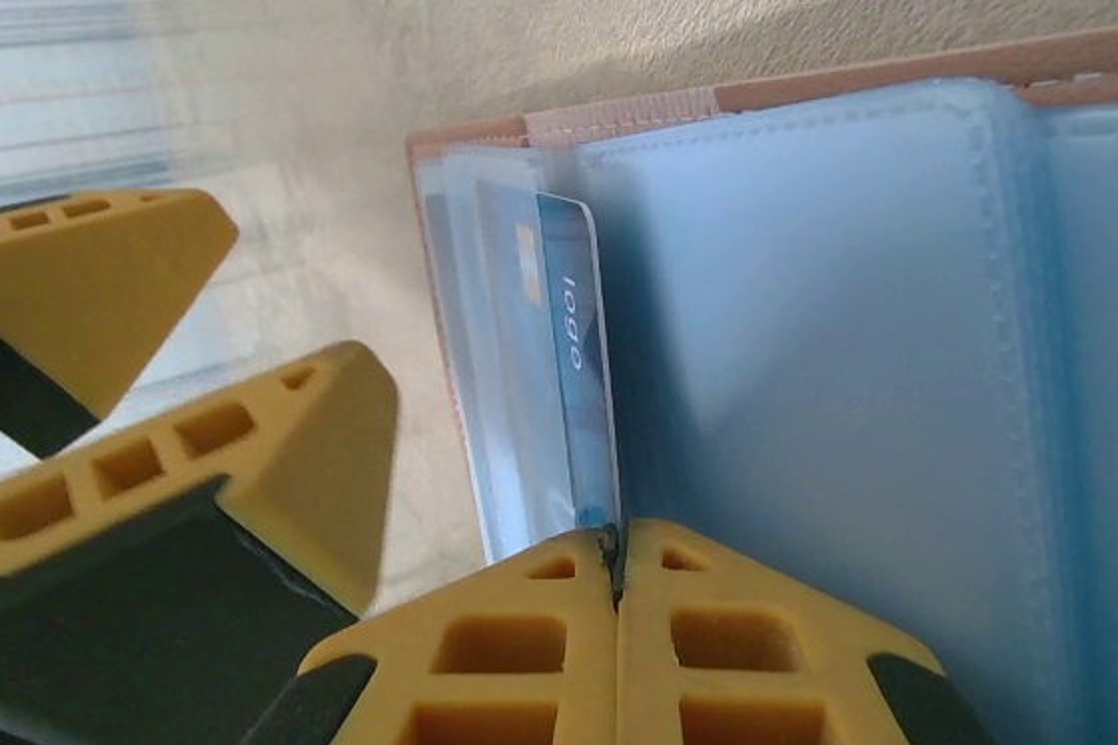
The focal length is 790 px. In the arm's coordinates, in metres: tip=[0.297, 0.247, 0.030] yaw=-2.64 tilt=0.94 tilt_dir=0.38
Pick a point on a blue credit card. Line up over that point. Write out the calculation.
Blue credit card: at (569, 344)
Where the gripper would land: (693, 527)
Offset right in the image: about -0.015 m
Offset up in the image: about 0.022 m
Image right, in the arm's axes = (cos(yaw), sin(yaw)) = (cos(-2.64), sin(-2.64)) = (-0.877, -0.481)
Image up, in the arm's axes = (-sin(yaw), cos(yaw)) = (0.481, -0.877)
Move = offset right * image right + offset up * image up = -0.015 * (-0.877, -0.481) + 0.022 * (0.481, -0.877) = (0.024, -0.012) m
Target = tip + move = (0.297, 0.247) + (0.024, -0.012) = (0.321, 0.235) m
Length of the move = sqrt(0.024^2 + (-0.012)^2) = 0.027 m
Lined up to begin with (within 0.02 m)? 0.027 >= 0.02, so no
